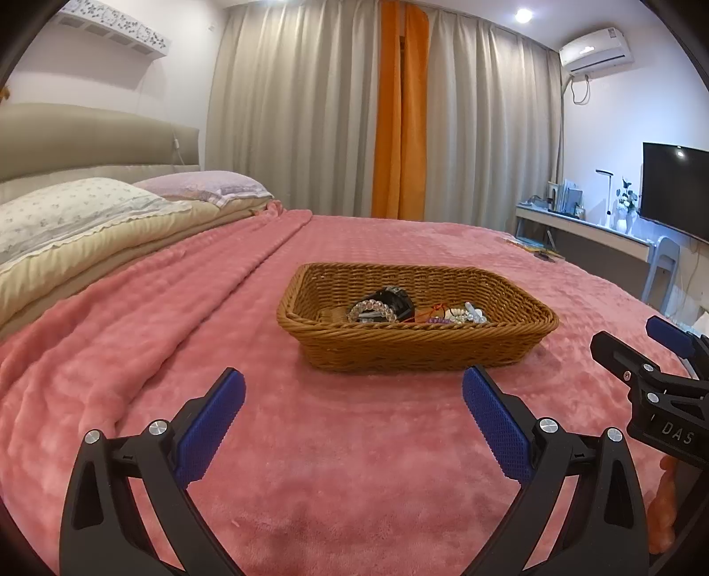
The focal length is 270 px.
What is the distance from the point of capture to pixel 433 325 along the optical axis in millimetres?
215

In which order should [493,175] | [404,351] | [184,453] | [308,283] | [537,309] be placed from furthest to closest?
[493,175]
[308,283]
[537,309]
[404,351]
[184,453]

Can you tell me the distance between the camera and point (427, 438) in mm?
175

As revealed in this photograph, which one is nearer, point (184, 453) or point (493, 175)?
point (184, 453)

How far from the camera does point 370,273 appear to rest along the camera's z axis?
37.5 cm

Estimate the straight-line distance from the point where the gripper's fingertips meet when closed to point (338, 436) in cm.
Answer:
8.3

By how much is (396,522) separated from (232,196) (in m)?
1.02

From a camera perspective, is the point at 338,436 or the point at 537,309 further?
the point at 537,309

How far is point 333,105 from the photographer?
168.8cm

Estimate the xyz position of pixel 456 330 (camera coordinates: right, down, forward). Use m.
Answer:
(0.083, 0.030, 0.210)

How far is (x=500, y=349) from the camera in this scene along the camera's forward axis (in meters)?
0.24

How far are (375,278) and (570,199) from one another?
2.33 m

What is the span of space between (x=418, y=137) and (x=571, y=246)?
4.926ft

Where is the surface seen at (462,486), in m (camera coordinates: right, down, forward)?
(0.069, 0.123, 0.133)

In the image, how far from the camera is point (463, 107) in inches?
67.58

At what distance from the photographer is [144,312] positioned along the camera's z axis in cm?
29.2

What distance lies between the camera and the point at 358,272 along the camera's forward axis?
37.4 cm

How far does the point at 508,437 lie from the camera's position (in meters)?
0.07

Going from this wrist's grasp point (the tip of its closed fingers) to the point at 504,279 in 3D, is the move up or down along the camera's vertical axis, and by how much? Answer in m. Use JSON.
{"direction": "up", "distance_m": 0.055}

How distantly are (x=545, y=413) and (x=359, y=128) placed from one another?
2.07 m

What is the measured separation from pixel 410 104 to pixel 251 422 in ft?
7.31

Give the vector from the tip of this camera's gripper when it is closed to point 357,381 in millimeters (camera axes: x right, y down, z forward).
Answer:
(4, 44, 107)

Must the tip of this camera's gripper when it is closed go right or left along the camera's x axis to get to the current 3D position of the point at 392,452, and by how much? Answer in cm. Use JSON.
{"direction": "right", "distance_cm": 2.7}

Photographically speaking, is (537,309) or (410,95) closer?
(537,309)

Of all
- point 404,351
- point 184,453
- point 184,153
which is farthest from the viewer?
point 184,153

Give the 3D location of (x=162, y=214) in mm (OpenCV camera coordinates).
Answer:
(-441, -182, 496)

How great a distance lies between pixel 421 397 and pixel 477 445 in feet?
0.22
